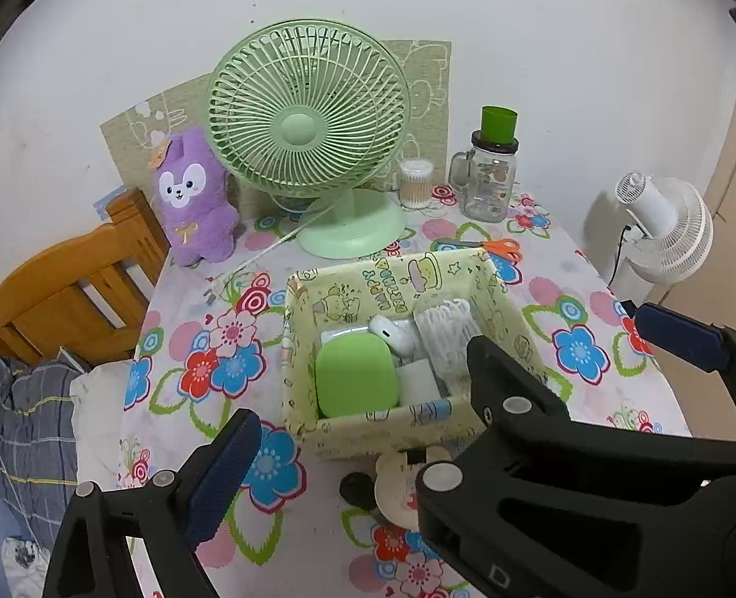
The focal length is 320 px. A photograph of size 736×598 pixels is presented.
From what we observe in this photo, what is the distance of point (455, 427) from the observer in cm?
23.3

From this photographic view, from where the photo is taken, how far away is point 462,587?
0.18 m

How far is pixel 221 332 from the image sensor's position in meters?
0.39

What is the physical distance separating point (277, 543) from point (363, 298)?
0.847 feet

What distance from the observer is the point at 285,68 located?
0.22 meters

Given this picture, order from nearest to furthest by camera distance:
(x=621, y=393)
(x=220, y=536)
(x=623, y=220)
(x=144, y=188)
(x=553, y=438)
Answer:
(x=553, y=438) < (x=220, y=536) < (x=621, y=393) < (x=144, y=188) < (x=623, y=220)

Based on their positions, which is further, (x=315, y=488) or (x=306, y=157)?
(x=306, y=157)

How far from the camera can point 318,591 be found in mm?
187

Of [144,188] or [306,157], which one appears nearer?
[306,157]

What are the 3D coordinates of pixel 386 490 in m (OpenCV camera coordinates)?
(0.015, 0.168, 0.244)

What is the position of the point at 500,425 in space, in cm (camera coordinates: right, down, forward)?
(2.9, 2.8, 6.2)

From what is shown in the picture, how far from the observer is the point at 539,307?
14.55 inches

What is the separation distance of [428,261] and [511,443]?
25.8 centimetres

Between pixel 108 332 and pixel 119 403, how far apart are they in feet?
1.33

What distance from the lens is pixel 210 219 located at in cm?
44.1

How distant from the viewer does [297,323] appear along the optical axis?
0.909 feet

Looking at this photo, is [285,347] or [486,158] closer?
[285,347]

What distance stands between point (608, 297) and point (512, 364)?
0.42 meters

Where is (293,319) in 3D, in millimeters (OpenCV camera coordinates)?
(-65, 17, 271)

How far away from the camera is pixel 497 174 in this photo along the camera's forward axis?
425 millimetres

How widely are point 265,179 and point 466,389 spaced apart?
1.020 ft

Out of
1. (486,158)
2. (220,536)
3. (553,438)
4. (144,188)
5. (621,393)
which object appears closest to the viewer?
(553,438)

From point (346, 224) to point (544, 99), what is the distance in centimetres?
47.0
